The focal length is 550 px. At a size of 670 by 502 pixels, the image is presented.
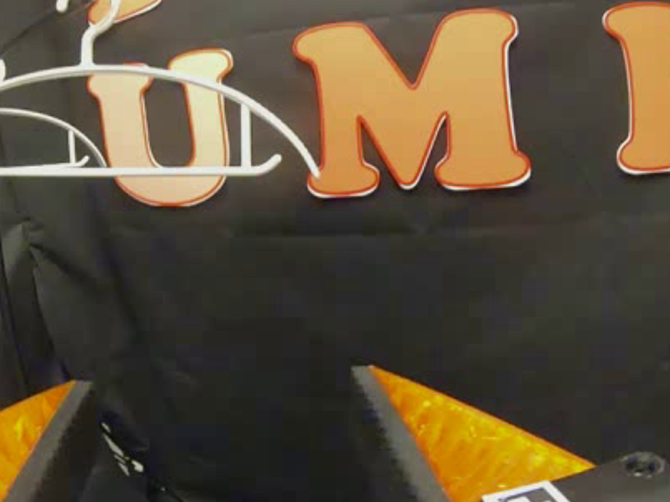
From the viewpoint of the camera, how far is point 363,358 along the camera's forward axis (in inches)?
39.73

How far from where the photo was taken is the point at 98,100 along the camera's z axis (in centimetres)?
99.1

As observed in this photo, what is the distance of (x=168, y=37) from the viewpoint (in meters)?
0.915

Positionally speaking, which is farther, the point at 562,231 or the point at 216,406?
the point at 216,406

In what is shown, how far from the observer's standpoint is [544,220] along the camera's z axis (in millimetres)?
860

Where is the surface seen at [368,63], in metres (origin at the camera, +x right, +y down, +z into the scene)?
(0.066, -0.352, 0.854)

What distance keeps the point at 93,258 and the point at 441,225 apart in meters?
0.765

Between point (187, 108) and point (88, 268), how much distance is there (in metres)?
0.503

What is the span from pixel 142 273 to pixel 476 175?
717 millimetres

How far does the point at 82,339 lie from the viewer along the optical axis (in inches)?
47.71

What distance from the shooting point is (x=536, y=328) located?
2.985 feet

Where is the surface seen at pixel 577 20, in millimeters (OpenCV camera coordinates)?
(431, -399, 757)

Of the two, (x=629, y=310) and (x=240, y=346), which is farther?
(x=240, y=346)

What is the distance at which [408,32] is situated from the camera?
82.3 cm

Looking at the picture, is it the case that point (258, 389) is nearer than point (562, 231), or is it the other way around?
point (562, 231)

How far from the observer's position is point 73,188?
109.9 centimetres

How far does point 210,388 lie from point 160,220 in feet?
1.434

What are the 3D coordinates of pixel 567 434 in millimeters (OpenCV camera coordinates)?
(478, 425, 947)

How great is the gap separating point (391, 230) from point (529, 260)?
25.0 centimetres

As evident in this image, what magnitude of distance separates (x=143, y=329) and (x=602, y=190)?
3.214 feet

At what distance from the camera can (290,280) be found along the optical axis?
1.006m
